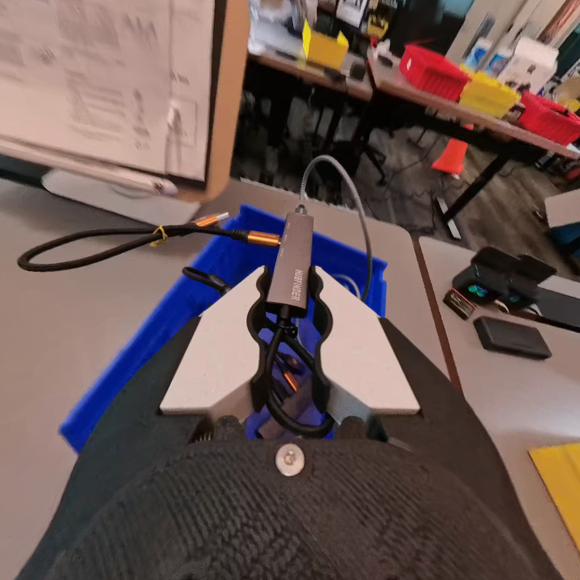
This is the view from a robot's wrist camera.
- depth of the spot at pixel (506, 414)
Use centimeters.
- Approx. 36.4 centimeters.
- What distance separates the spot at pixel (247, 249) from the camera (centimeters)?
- Approx. 36.7 centimeters.
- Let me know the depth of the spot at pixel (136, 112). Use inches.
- Approx. 10.9 inches.
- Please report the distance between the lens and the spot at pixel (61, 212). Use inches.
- Approx. 14.4 inches.
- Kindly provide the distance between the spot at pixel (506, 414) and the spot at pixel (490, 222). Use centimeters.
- Approx. 268.2 centimeters.
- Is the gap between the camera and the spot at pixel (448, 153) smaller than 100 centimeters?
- No.
